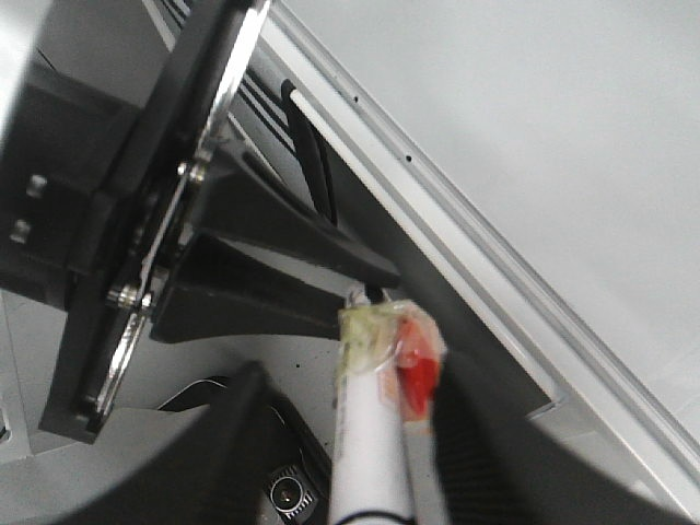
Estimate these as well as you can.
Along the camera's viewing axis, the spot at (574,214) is 7.8 inches out.
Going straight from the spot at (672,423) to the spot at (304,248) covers 6.5 inches.
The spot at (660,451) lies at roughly 10.0 inches from the camera.
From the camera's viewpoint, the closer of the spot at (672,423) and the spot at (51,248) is the spot at (51,248).
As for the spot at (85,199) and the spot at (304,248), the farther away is the spot at (304,248).
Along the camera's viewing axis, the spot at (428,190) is 10.9 inches out.
